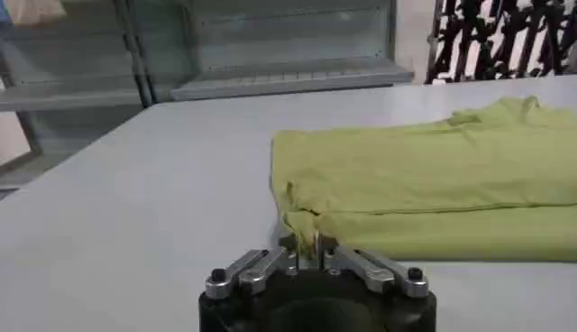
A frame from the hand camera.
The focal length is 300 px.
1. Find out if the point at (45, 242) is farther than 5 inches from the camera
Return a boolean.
true
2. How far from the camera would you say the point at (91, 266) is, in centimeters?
I'd estimate 23.5 centimeters.
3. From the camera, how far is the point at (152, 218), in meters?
Roughly 0.289 meters from the viewpoint.
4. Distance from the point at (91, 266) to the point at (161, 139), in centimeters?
28.3 centimeters or so.
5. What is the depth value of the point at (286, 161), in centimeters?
36.2 centimeters.
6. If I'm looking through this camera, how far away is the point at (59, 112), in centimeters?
Looks like 150.1 centimeters.
